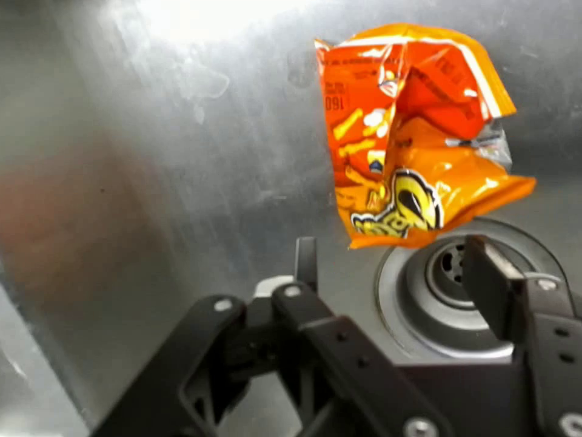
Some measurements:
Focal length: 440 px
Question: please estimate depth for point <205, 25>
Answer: 25.3 cm.

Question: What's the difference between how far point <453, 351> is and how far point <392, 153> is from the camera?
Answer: 9.0 cm.

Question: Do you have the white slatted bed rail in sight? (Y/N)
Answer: N.

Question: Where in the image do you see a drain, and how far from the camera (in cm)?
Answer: <443, 309>, 31.3 cm

